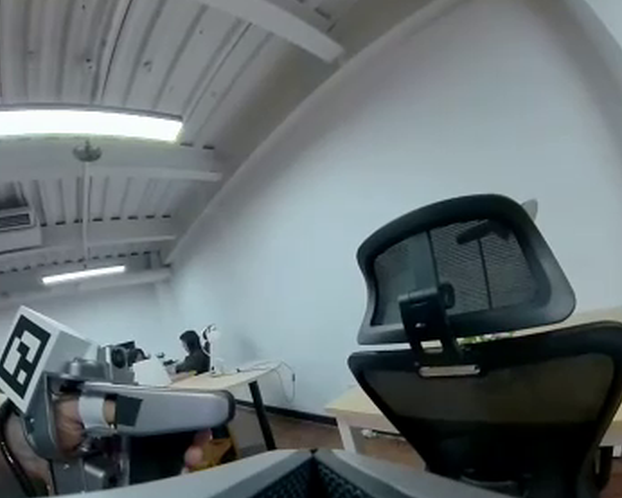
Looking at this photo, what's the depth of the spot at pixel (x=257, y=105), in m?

2.333

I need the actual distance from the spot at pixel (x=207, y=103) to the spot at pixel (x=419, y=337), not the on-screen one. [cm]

250.7

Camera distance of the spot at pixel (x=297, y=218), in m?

2.208

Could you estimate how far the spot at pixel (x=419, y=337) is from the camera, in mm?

335

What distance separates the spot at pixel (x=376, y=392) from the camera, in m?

0.505

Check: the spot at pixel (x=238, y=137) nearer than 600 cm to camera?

Yes.

